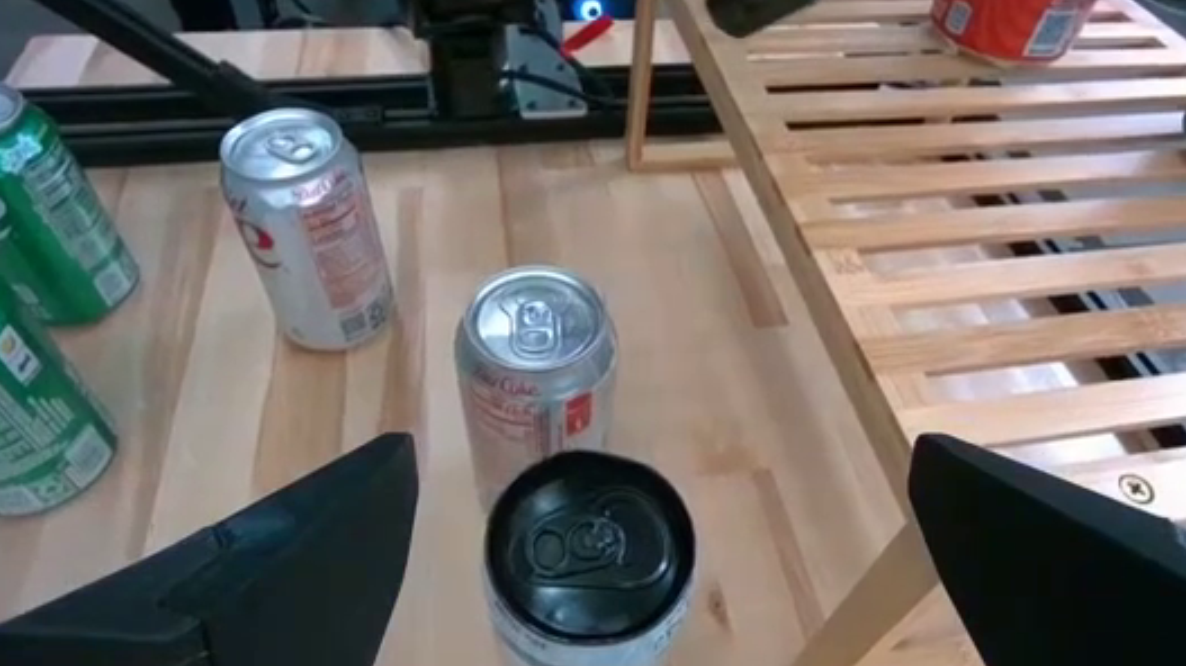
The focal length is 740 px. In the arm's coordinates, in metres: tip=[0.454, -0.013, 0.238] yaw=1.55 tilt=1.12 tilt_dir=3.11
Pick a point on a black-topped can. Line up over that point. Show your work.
Black-topped can: at (583, 579)
Spot straight below the gripper: below the picture
Error right in the picture ≈ -0.016 m
Error up in the picture ≈ 0.023 m
Picture right, in the arm's axes = (cos(yaw), sin(yaw)) = (cos(1.55), sin(1.55)) = (0.021, 1.000)
Picture up, in the arm's axes = (-sin(yaw), cos(yaw)) = (-1.000, 0.021)
Move = error right · picture right + error up · picture up = -0.016 · (0.021, 1.000) + 0.023 · (-1.000, 0.021) = (-0.023, -0.016) m
Target = tip + move = (0.454, -0.013) + (-0.023, -0.016) = (0.431, -0.029) m
Length of the move = √((-0.023)² + (-0.016)²) = 0.028 m
Lined up to begin with (within 0.02 m)? 0.028 ≥ 0.02, so no
